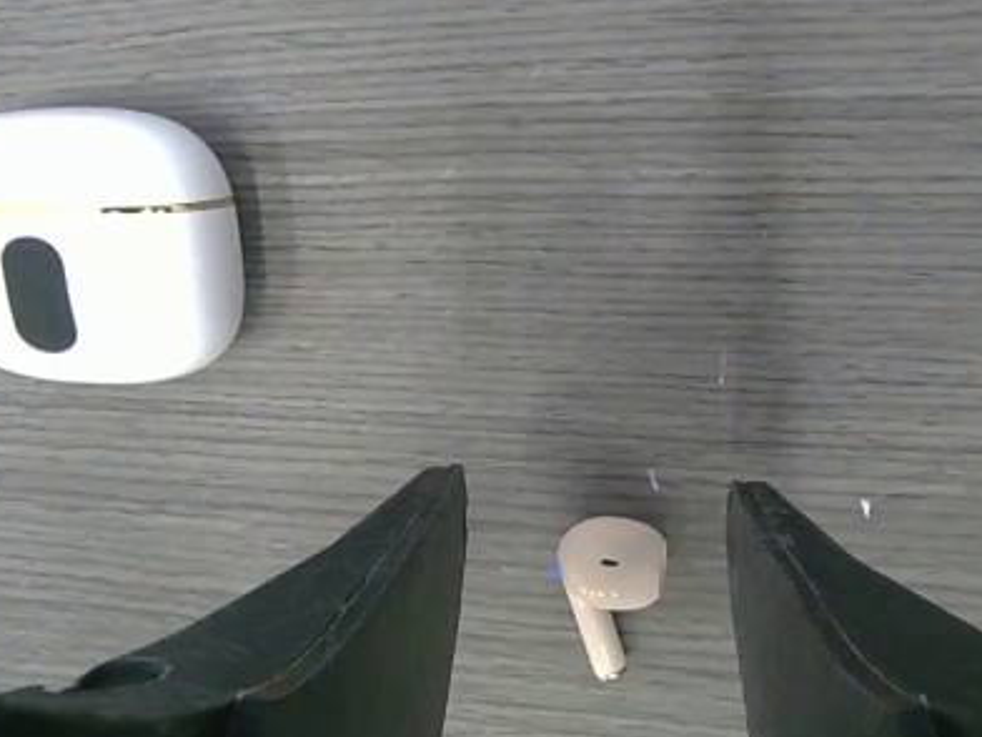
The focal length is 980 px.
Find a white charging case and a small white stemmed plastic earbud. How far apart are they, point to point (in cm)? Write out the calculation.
White charging case: at (81, 224), depth ≈ 14.9 cm
Small white stemmed plastic earbud: at (609, 557), depth ≈ 15.6 cm
Gap across the image ≈ 9.6 cm
Depth gap = 15.6 − 14.9 = 0.7 cm
Distance = √(gap across the image² + depth gap²) = √(9.6² + 0.7²) = 9.6 cm
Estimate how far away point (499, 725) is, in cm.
18.4
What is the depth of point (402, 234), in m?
0.162
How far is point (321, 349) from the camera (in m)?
0.171
